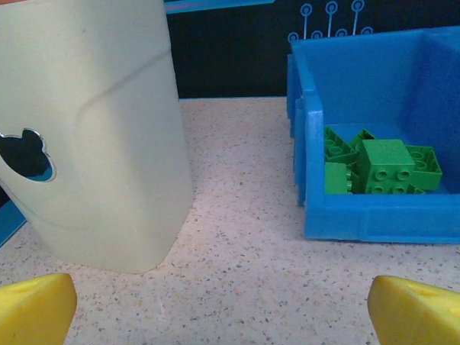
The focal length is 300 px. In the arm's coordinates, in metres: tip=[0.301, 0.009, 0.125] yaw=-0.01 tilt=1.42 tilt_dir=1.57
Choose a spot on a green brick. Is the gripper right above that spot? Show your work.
Green brick: at (386, 163)
Going straight down, the gripper lands: below the image
Gap right in the image: about 0.125 m
Gap up in the image: about 0.142 m
Image right, in the arm's axes = (cos(yaw), sin(yaw)) = (cos(-0.01), sin(-0.01)) = (1.000, -0.010)
Image up, in the arm's axes = (-sin(yaw), cos(yaw)) = (0.010, 1.000)
Move = gap right * image right + gap up * image up = 0.125 * (1.000, -0.010) + 0.142 * (0.010, 1.000) = (0.126, 0.141) m
Target = tip + move = (0.301, 0.009) + (0.126, 0.141) = (0.427, 0.150) m
Length of the move = sqrt(0.126^2 + 0.141^2) = 0.189 m
Lined up (within 0.02 m)? 0.189 >= 0.02, so no
